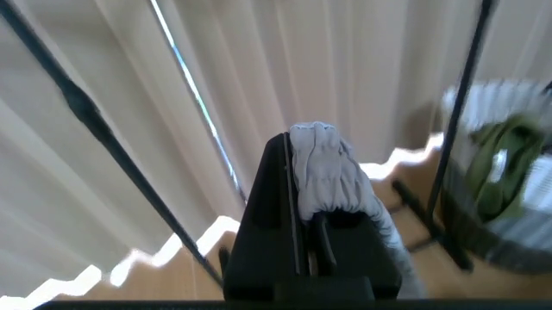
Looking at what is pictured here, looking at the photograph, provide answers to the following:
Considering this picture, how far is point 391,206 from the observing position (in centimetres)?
105.5

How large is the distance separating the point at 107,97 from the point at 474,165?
2.789 feet

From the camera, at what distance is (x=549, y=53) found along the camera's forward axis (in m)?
1.042

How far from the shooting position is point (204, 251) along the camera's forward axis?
43.59 inches

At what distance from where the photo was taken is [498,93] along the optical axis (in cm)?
77.3

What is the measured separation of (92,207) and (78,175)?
0.164m

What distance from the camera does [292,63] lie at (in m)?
0.775

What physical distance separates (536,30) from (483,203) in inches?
29.96

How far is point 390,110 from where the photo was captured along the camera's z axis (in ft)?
3.108

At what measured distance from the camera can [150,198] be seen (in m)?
0.525

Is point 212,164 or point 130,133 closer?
point 130,133

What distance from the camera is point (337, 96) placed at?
0.845m

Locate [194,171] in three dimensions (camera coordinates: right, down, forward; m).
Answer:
(-0.264, 0.061, 0.944)

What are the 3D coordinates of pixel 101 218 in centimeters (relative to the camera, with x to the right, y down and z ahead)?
(-57.9, 22.0, 93.9)

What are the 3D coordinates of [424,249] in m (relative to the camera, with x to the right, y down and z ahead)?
(0.501, 0.317, 0.916)

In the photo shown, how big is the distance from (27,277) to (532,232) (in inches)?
61.50

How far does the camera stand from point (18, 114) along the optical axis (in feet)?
2.092

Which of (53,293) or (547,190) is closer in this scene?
(547,190)

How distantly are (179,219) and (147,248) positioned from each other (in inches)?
8.69

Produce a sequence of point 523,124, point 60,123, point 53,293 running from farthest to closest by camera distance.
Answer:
point 53,293, point 60,123, point 523,124

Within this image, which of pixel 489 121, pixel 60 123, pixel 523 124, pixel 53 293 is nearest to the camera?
pixel 523 124

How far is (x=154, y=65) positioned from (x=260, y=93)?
0.276m

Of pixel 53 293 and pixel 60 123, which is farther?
pixel 53 293
